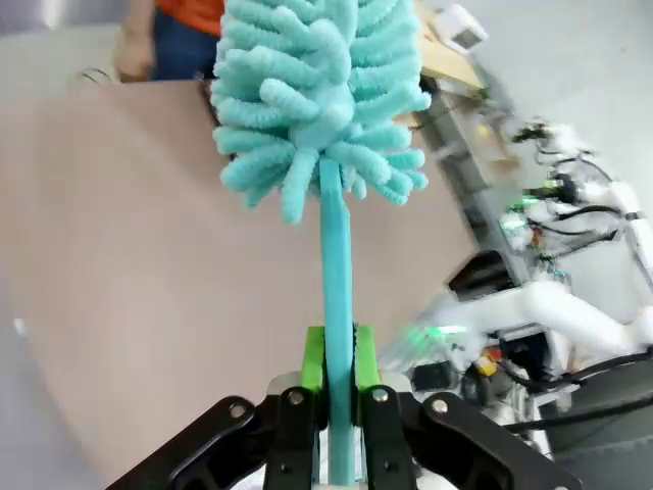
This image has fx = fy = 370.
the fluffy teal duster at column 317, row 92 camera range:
11.3 cm
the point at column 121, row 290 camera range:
42.1 cm
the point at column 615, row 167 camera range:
267.2 cm
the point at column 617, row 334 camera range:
73.7 cm
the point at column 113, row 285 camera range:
41.6 cm
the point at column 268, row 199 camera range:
63.8 cm
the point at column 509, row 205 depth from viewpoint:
224.5 cm
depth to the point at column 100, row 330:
38.6 cm
